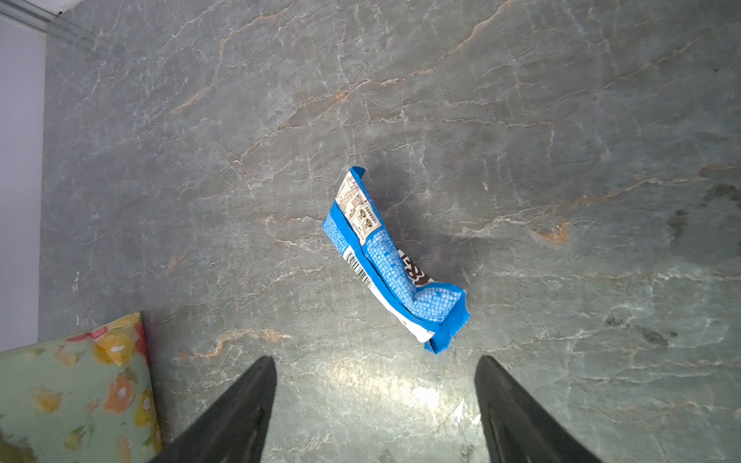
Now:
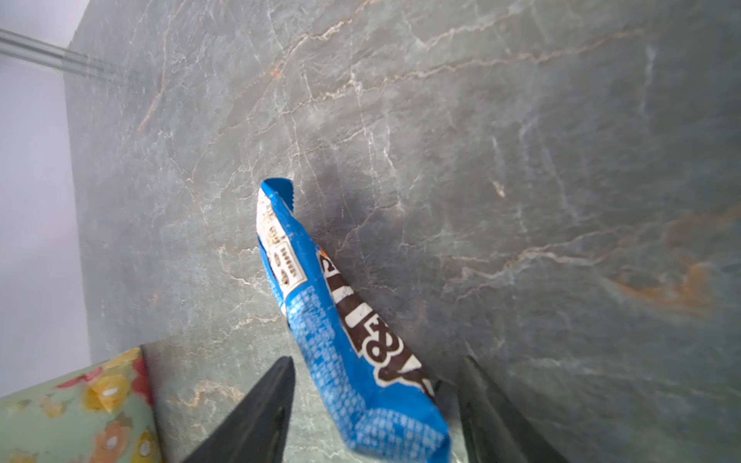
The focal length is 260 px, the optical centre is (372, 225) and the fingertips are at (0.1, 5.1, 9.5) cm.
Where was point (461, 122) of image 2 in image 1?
[467, 149]
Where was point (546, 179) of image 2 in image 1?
[508, 182]
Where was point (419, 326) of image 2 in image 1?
[434, 262]
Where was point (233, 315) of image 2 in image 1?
[275, 270]
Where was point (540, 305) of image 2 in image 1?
[501, 244]
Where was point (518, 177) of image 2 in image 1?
[495, 181]
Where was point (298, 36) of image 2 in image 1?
[362, 78]
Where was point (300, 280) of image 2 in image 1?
[377, 225]
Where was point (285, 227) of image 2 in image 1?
[366, 195]
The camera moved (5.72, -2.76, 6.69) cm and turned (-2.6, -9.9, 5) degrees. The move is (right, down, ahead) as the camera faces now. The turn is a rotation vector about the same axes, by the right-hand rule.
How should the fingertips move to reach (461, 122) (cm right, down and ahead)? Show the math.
In image 1: (467, 149)
Lens distortion: small
With the camera's turn undone = (467, 149) rotated by (2.6, 9.9, -5) degrees = (515, 118)
Disparity in x = 515 − 461 = 54 px
Pixels from centre = 515 − 372 = 143 px
Depth = (focal length × move right − pixels from centre × move ahead) ÷ disparity = (260 × 5.72 − 143 × 6.69) ÷ 54 = (1487.2 − 956.67) ÷ 54 = 530.53 ÷ 54 = 9.8 cm
Right of the camera ≈ 3.4 cm
Down from the camera ≈ -3.6 cm
Offset = (right, down, depth) − fingertips = (3.4, -3.6, 9.8) − (0.1, 5.1, 9.5) = (3.3, -8.7, 0.3) cm
Between the fingers? no
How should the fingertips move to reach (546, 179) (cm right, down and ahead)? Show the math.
In image 1: (508, 182)
Lens distortion: small, but non-square pixels can throw off triangulation
Depth by eye ≈ 8.0 cm
Right of the camera = (x − centre x) × depth ÷ focal length = (546 − 372) × 8.0 ÷ 260 = 5.4 cm
Down from the camera = (y − centre y) × depth ÷ focal length = (179 − 225) × 8.0 ÷ 260 = -1.4 cm
Offset = (right, down, depth) − fingertips = (5.4, -1.4, 8.0) − (0.1, 5.1, 9.5) = (5.3, -6.5, -1.5) cm
Between the fingers? no
